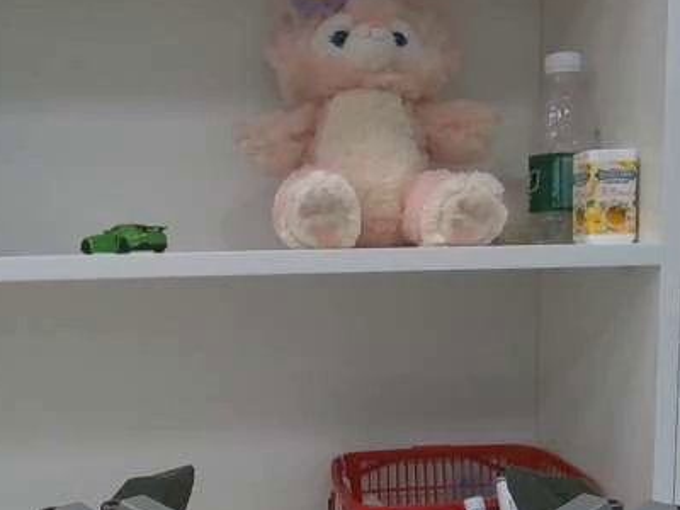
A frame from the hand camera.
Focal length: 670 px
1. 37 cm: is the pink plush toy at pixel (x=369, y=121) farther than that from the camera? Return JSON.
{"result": true}
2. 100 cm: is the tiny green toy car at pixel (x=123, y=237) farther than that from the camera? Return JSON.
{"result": false}
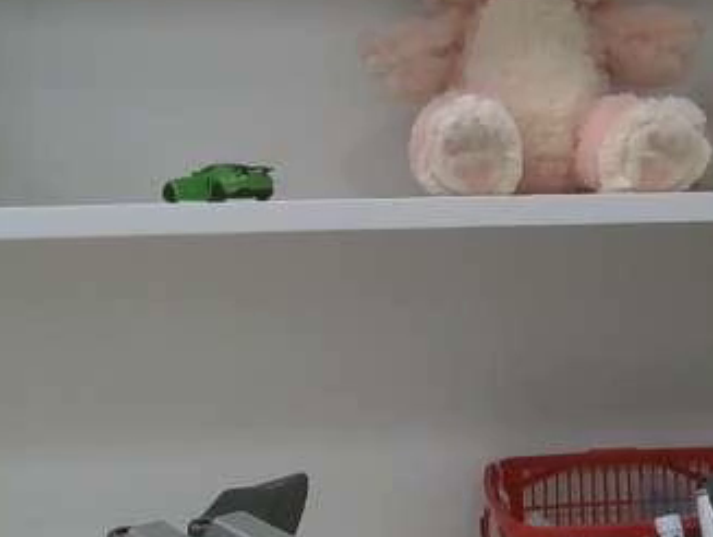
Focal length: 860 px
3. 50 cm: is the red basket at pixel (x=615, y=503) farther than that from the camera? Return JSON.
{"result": true}
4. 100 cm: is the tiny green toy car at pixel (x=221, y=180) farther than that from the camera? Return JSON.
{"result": false}
